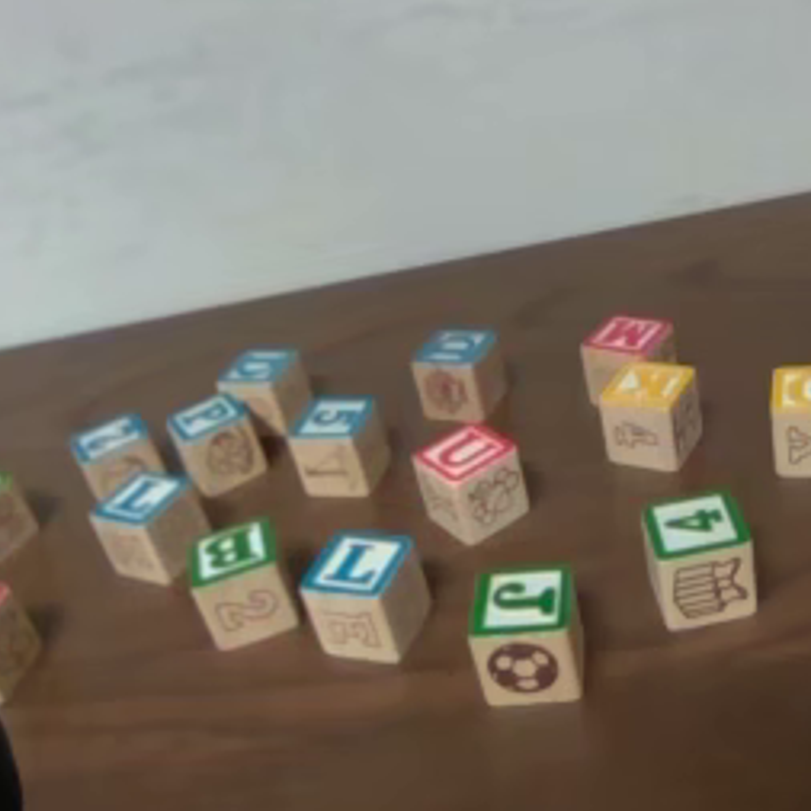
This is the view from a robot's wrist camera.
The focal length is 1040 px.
Hey, how wide's the red-faced cube at [472, 476]?
3.8 cm.
Camera-to-red-faced cube at [472, 476] range?
38.2 cm.
How wide do my fingers need to spread to hold the yellow-faced cube at [649, 408]?
3.9 cm.
What's the range from the camera to the yellow-faced cube at [649, 408]?
39.7 cm.
